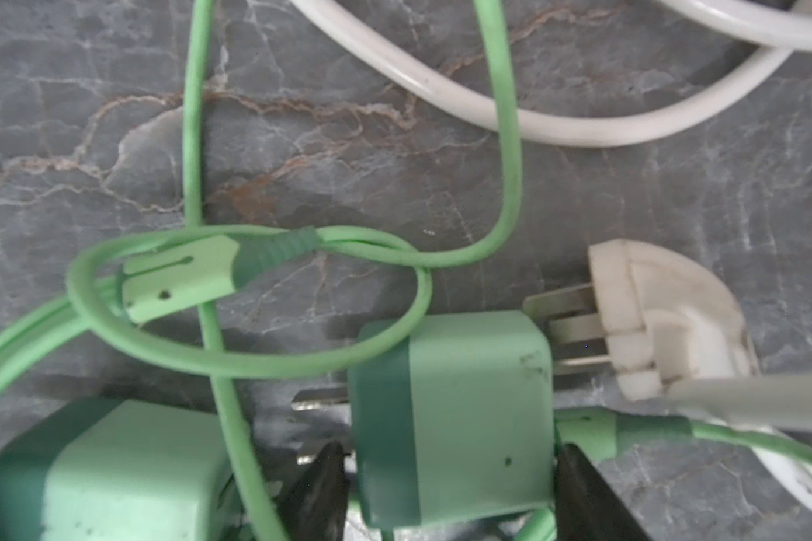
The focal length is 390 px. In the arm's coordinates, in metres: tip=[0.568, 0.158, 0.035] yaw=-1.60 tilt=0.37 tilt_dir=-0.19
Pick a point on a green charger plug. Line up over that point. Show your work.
Green charger plug: at (454, 412)
Where the gripper would land: (447, 459)
Offset right in the picture ~ 0.001 m
Offset up in the picture ~ 0.015 m
Picture right, in the arm's axes = (cos(yaw), sin(yaw)) = (cos(-1.60), sin(-1.60)) = (-0.029, -1.000)
Picture up, in the arm's axes = (-sin(yaw), cos(yaw)) = (1.000, -0.029)
Move = offset right * picture right + offset up * picture up = 0.001 * (-0.029, -1.000) + 0.015 * (1.000, -0.029) = (0.015, -0.001) m
Target = tip + move = (0.568, 0.158) + (0.015, -0.001) = (0.583, 0.157) m
Distance to move = sqrt(0.015**2 + (-0.001)**2) = 0.015 m
Lined up before moving (within 0.02 m)? 0.015 < 0.02, so yes
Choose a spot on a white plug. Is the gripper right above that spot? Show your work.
White plug: at (661, 310)
Where the gripper would land: (447, 459)
Offset right in the picture ~ 0.043 m
Offset up in the picture ~ 0.037 m
Picture right, in the arm's axes = (cos(yaw), sin(yaw)) = (cos(-1.60), sin(-1.60)) = (-0.029, -1.000)
Picture up, in the arm's axes = (-sin(yaw), cos(yaw)) = (1.000, -0.029)
Move = offset right * picture right + offset up * picture up = 0.043 * (-0.029, -1.000) + 0.037 * (1.000, -0.029) = (0.036, -0.044) m
Target = tip + move = (0.568, 0.158) + (0.036, -0.044) = (0.604, 0.114) m
Distance to move = sqrt(0.036**2 + (-0.044)**2) = 0.057 m
Lined up (within 0.02 m)? 0.057 >= 0.02, so no
